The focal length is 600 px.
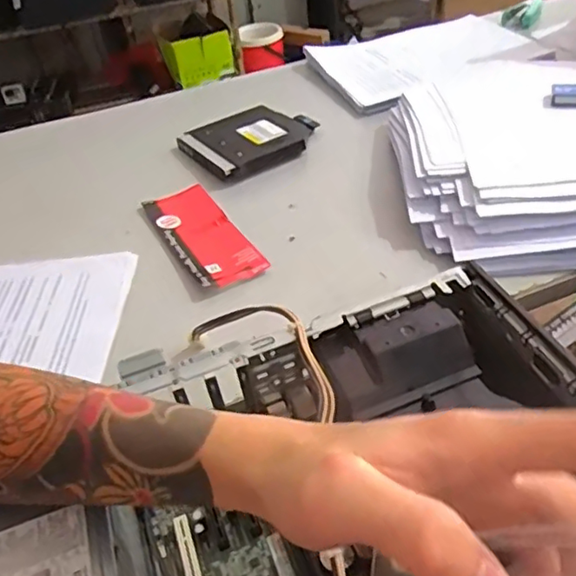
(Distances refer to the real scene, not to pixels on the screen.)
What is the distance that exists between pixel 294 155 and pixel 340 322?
0.398 metres

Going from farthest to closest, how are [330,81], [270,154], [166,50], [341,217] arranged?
[166,50] > [330,81] > [270,154] > [341,217]

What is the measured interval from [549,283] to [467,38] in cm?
61.4

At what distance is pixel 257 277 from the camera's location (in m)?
0.560

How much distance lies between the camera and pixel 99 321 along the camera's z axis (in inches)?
21.43

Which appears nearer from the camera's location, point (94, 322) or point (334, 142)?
point (94, 322)

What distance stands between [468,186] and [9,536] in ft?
1.477

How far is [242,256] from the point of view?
0.582 m

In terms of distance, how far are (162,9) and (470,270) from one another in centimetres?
263.8

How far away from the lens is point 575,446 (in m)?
0.179

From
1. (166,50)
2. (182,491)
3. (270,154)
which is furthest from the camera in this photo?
(166,50)

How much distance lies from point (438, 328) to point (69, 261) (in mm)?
408

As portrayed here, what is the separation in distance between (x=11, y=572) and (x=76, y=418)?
0.085 metres

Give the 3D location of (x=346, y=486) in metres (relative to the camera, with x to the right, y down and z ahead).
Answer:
(0.017, 0.057, 0.175)

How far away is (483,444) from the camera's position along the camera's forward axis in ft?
0.626

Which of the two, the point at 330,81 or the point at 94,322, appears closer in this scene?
the point at 94,322

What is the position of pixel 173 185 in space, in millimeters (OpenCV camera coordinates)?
(-139, -125, 728)

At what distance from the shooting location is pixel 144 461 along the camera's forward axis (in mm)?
249

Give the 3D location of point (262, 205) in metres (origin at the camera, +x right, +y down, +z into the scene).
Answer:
(-0.028, -0.092, 0.667)

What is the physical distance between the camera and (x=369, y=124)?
76.6 cm

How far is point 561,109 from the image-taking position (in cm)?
62.8

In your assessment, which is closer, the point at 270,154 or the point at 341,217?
the point at 341,217

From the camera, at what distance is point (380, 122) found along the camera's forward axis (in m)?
0.764
